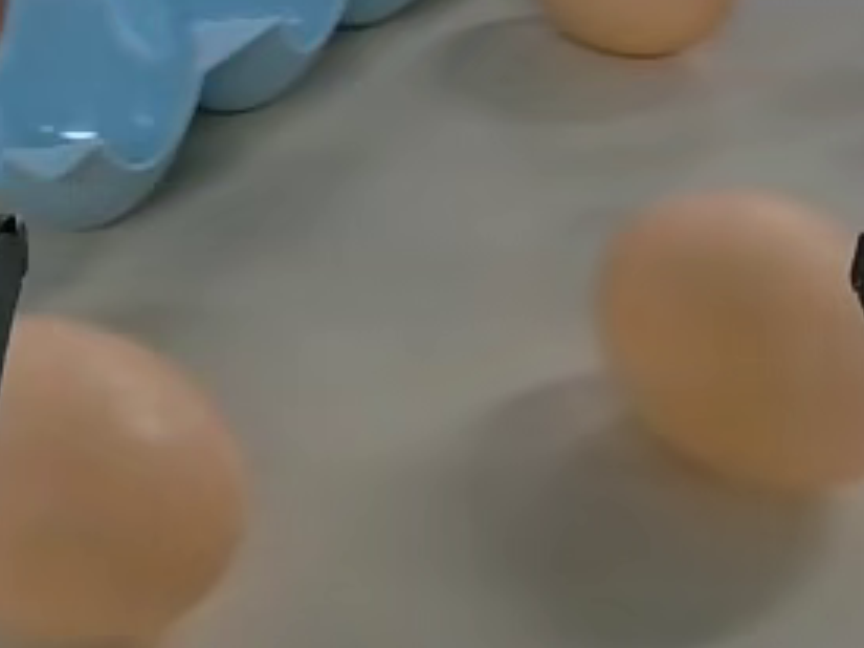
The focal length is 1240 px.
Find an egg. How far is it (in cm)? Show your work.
Location: (114, 504)
Edge pixels: (88, 643), (143, 346)
Span in pixels = sqrt((143 - 88)**2 + (643 - 346)**2) = 302 px
Actual span ~ 3.7 cm
Distance = focal length * actual span / span in pixels = 1240 * 3.7 / 302 = 15.2 cm
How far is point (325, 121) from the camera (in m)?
0.269
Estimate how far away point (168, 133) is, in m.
0.227
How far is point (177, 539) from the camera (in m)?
0.146
